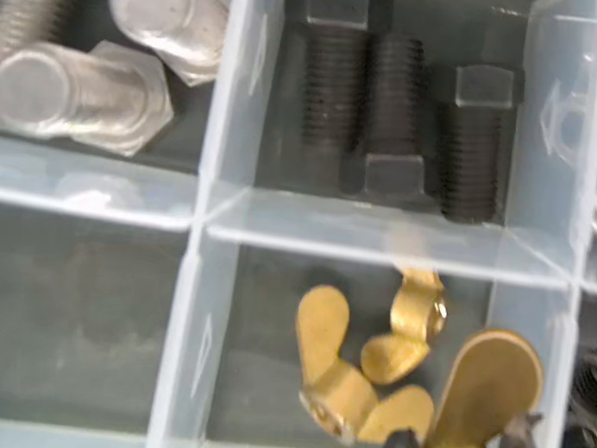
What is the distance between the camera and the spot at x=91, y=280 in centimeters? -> 17.0 cm.
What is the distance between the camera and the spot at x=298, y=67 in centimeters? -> 15.8 cm.
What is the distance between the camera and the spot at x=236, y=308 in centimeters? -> 16.8 cm.
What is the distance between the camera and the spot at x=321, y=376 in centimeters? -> 15.7 cm.
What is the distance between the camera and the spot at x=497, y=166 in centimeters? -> 14.4 cm.
